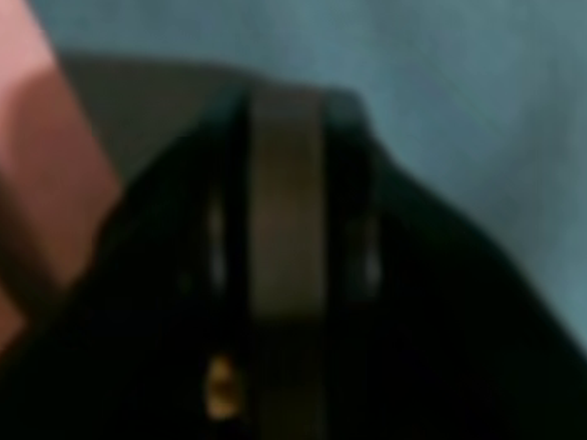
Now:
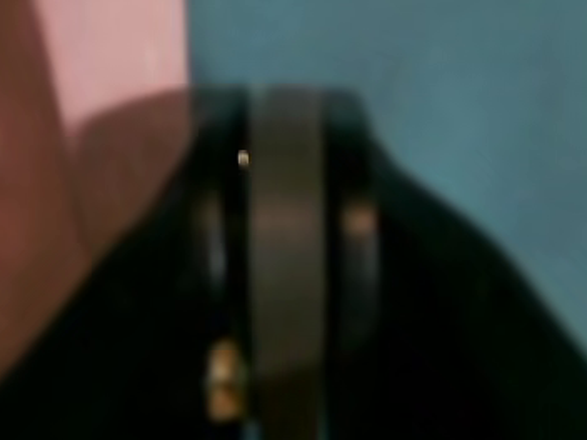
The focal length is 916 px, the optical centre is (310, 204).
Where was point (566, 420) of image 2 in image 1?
on the gripper
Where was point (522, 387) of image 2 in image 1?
on the gripper
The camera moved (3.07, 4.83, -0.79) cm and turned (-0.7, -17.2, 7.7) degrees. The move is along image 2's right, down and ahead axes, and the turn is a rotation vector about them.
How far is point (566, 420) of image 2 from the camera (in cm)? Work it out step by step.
In image 1: it moves with the camera, so can't triangulate
Estimated depth: about 6.7 cm
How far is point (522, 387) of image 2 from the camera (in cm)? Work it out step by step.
In image 1: it moves with the camera, so can't triangulate
Estimated depth: about 7.0 cm
